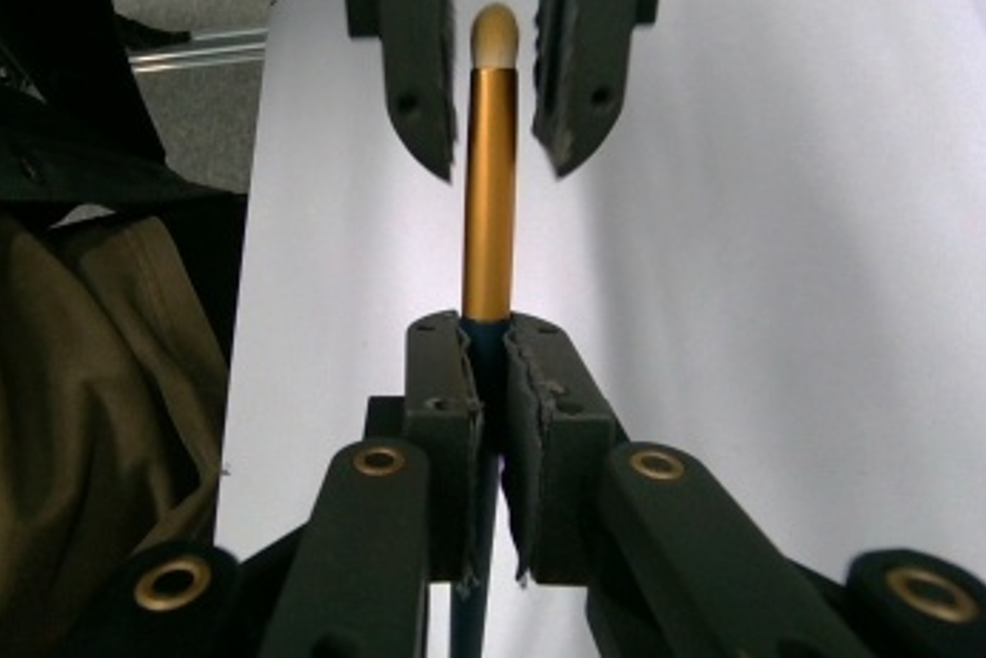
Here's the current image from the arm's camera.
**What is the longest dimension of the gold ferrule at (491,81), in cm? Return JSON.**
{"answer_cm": 4}

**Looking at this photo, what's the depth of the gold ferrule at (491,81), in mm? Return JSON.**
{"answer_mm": 84}

